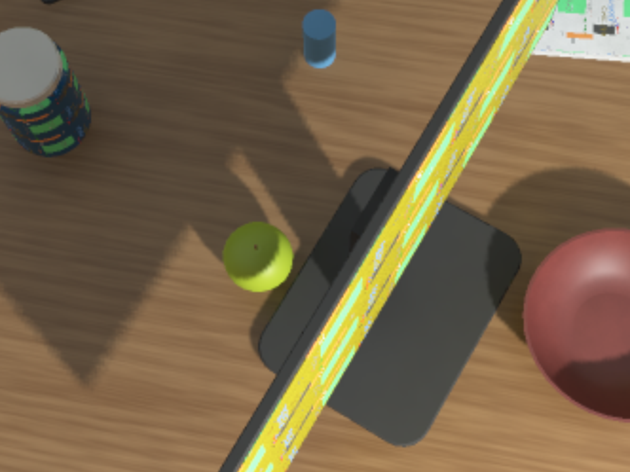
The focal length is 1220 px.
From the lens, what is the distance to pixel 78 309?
3.749ft

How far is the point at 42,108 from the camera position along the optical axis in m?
1.06

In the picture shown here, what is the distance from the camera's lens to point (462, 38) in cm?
121.1

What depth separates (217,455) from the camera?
1.11 meters

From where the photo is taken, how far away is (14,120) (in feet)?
3.55

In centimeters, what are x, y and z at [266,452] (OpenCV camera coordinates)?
(-3.0, 13.1, 75.7)

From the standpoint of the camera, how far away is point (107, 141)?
1187mm

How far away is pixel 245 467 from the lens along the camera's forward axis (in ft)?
2.27

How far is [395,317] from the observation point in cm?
112.9

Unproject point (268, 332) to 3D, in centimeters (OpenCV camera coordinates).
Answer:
(-4.3, 8.8, 112.6)

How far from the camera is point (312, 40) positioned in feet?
3.75
